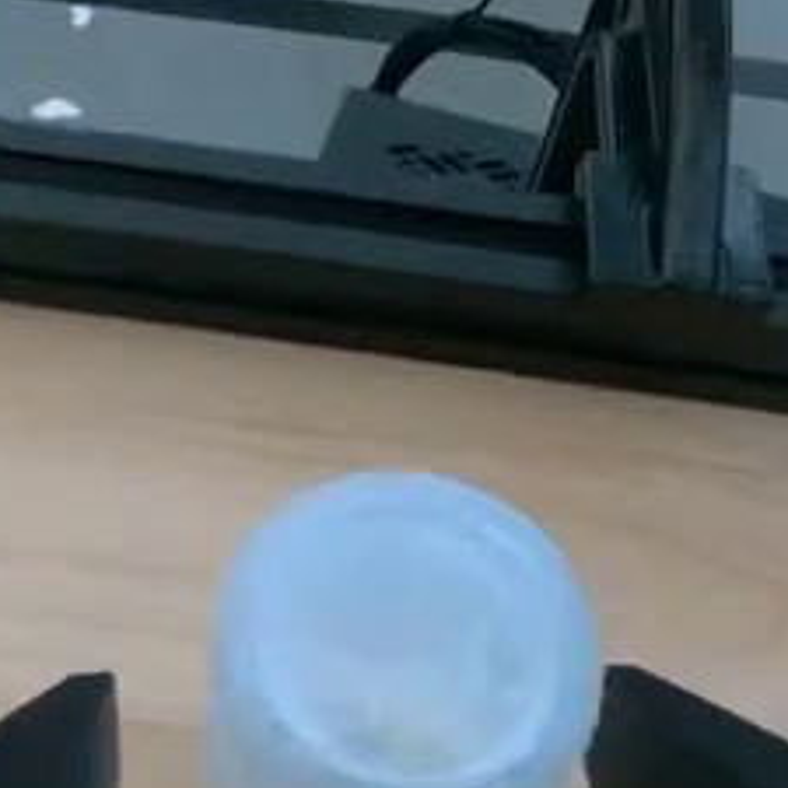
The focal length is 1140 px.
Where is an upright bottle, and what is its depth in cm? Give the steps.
Pixel: (386, 702)
Opposite edges: (210, 701), (594, 731)
Span in pixels = √((594 − 210)² + (731 − 701)²) = 385 px
Actual span ≈ 3.1 cm
Depth = focal length × actual span ÷ span in pixels = 1140 × 3.1 ÷ 385 = 9.2 cm
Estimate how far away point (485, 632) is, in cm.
9.3
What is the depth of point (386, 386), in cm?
17.1
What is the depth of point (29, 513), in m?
0.16
